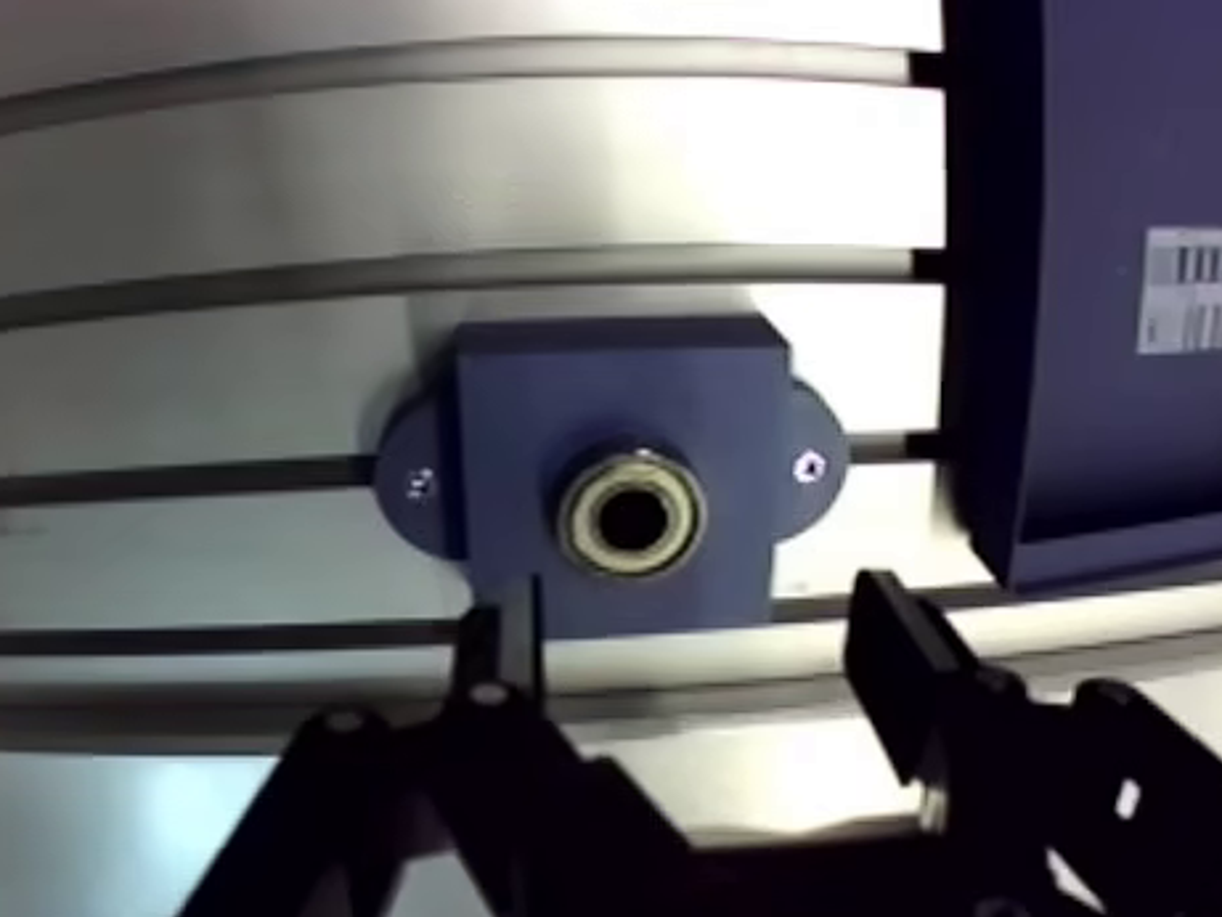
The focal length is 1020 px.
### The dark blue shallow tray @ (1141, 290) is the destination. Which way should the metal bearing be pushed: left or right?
right

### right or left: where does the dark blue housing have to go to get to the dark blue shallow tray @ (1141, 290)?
right

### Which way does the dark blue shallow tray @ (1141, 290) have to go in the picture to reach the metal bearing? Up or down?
down

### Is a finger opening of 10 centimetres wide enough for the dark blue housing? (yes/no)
yes

